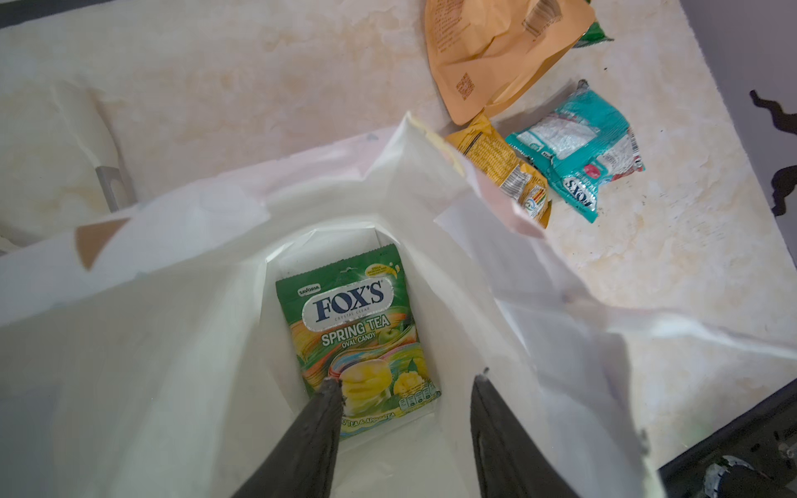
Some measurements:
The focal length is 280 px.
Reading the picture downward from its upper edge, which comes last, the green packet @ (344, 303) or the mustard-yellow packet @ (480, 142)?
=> the green packet
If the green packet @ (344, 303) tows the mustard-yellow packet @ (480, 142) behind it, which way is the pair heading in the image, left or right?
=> left
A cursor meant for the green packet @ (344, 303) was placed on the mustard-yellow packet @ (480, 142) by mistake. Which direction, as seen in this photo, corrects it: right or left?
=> left
